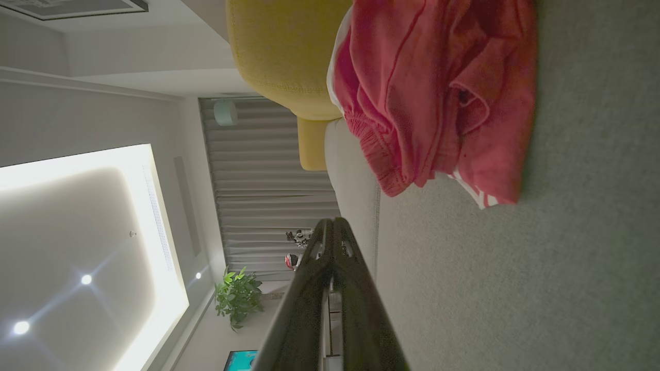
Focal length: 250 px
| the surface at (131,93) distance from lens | 2.48 m |
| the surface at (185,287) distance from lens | 3.57 m |
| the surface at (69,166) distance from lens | 1.88 m |
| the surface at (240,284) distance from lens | 3.59 m |
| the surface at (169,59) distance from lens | 1.68 m |
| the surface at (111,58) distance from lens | 1.66 m |
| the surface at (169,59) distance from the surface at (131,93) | 1.21 m |
